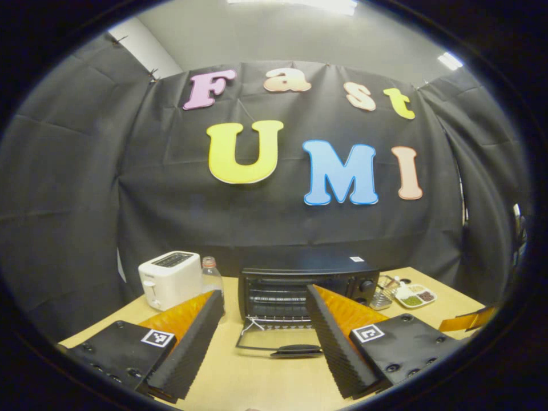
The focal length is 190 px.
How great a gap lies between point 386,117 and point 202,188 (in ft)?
3.551

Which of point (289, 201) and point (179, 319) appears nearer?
point (179, 319)

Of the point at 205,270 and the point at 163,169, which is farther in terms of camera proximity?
the point at 163,169

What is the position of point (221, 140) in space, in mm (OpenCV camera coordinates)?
(-232, -340, 760)

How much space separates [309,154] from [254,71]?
26.59 inches

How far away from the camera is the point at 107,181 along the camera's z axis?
23.20 inches

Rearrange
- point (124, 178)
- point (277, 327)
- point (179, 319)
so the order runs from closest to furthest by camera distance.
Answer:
point (179, 319), point (277, 327), point (124, 178)

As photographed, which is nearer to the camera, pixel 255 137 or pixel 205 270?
pixel 205 270

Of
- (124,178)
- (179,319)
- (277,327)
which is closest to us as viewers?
(179,319)

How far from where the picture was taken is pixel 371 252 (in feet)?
2.516

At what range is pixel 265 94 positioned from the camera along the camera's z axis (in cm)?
77.6

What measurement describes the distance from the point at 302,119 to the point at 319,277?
763mm

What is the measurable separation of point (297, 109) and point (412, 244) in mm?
997

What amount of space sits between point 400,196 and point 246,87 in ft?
3.342

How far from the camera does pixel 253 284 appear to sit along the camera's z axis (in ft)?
1.412

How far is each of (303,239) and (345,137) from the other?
0.581 m

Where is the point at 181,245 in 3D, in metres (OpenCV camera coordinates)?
(-0.429, 0.210, 0.754)

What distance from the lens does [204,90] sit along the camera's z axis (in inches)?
30.57

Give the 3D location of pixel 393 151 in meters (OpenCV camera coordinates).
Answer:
(0.631, -0.321, 0.774)

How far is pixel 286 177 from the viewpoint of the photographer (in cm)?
77.1

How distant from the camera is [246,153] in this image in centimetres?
77.6

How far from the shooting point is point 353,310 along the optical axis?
93mm

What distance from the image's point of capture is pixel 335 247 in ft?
2.521
